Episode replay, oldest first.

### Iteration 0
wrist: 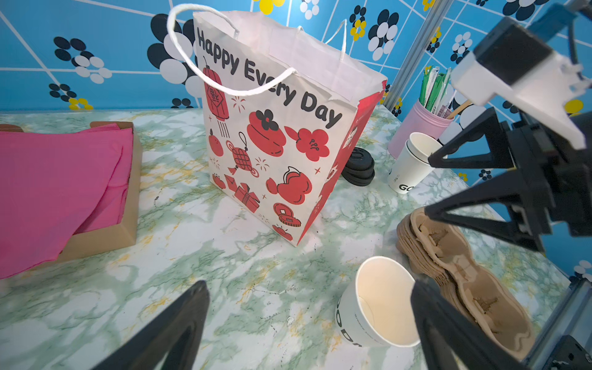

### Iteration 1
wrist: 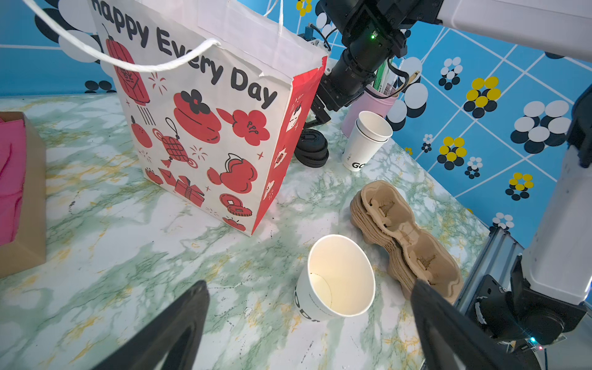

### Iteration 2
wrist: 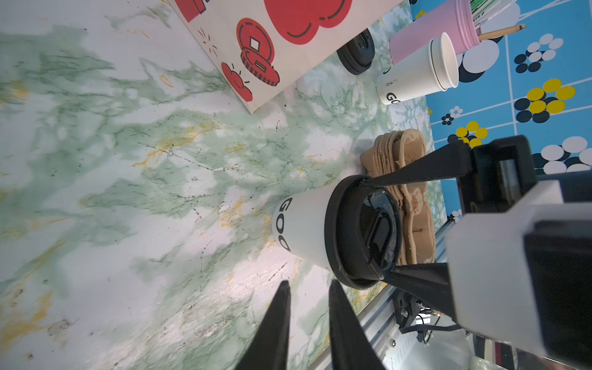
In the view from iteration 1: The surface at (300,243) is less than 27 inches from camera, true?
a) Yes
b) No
a

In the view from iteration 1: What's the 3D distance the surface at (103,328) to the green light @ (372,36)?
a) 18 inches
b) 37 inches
a

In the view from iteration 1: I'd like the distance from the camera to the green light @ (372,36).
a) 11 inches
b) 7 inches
a

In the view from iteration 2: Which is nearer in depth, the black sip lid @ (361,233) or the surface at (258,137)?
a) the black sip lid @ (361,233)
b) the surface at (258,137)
a

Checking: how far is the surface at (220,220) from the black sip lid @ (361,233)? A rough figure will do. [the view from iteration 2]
5 inches

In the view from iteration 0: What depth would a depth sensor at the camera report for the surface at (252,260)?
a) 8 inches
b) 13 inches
b

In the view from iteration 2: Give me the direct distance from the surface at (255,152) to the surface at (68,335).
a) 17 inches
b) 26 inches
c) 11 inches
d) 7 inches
d

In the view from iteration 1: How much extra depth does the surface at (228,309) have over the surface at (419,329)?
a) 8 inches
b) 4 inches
a

